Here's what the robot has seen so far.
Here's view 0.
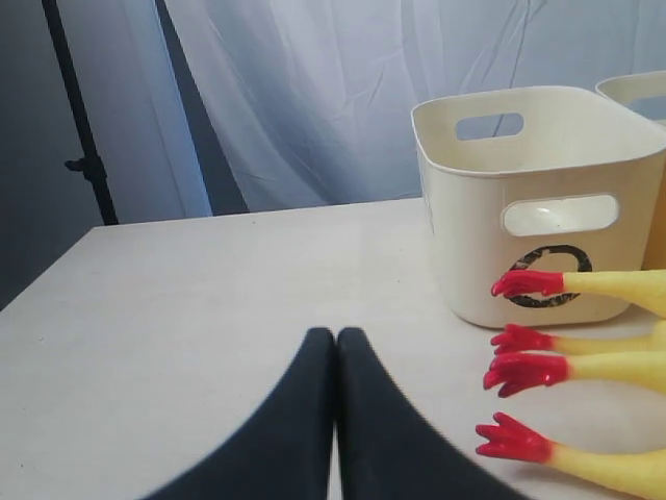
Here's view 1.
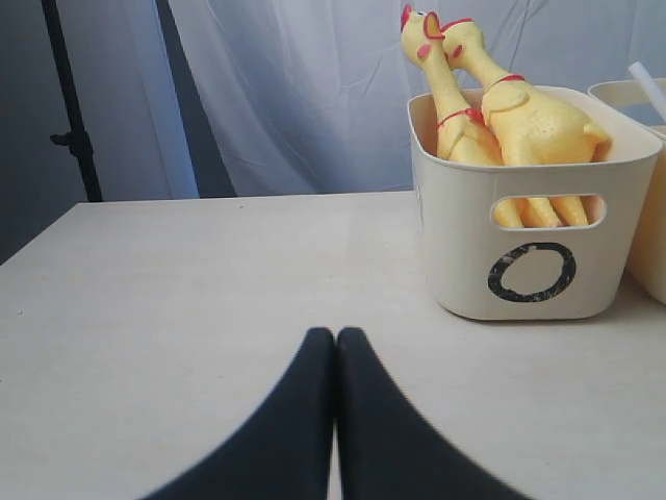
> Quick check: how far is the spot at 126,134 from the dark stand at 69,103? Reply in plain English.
Around 33.9cm, point to point.
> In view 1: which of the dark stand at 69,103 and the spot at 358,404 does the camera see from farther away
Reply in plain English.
The dark stand at 69,103 is more distant.
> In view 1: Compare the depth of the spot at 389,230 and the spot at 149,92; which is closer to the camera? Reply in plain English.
That would be the spot at 389,230.
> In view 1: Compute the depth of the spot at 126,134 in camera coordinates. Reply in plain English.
110.0cm, roughly.
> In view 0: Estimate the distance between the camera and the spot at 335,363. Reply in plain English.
Around 9.7cm.
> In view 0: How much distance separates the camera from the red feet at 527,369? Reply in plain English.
It's about 28.5cm away.
